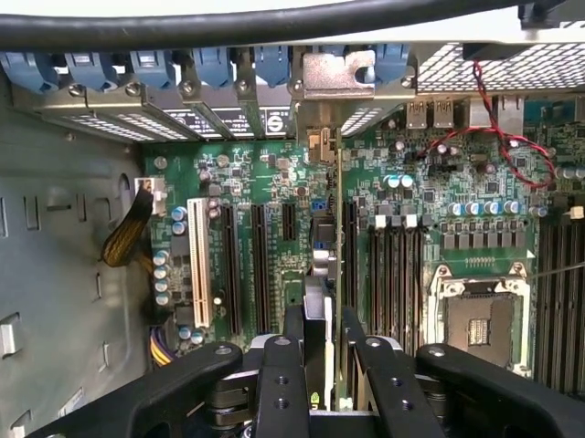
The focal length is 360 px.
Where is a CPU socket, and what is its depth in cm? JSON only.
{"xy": [479, 328], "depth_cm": 26.0}
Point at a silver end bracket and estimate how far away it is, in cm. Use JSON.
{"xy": [335, 76], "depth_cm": 11.8}
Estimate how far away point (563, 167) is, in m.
0.249
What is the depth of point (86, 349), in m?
0.178
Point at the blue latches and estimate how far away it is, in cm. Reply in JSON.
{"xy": [215, 64], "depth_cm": 11.9}
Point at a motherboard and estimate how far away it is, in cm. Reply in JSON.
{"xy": [265, 182], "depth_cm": 24.6}
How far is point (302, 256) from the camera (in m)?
0.251
